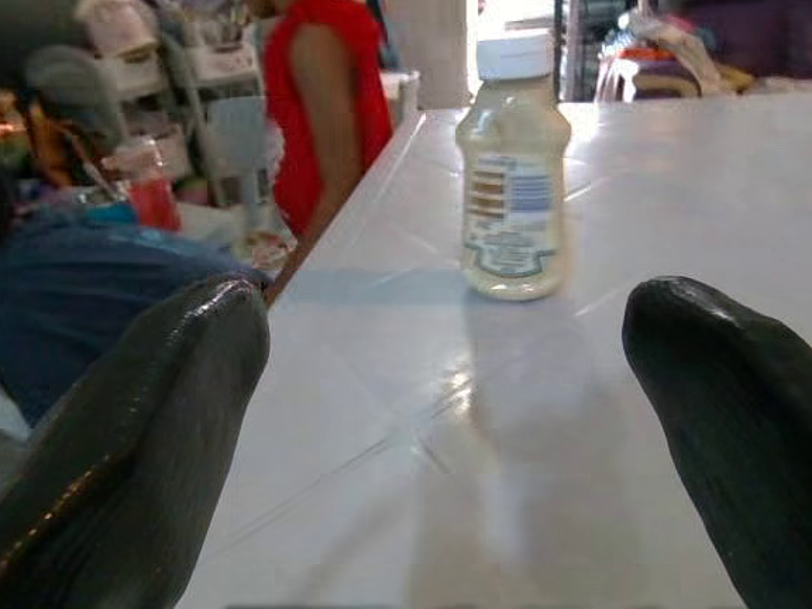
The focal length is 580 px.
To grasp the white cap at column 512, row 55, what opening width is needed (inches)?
0.8 in.

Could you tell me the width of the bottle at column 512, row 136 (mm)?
47 mm.

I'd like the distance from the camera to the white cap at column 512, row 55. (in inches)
10.1 in.

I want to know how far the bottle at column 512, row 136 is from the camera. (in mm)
269 mm.

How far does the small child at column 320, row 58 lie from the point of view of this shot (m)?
0.772 m.

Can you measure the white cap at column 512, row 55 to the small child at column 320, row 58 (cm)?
57.4 cm.

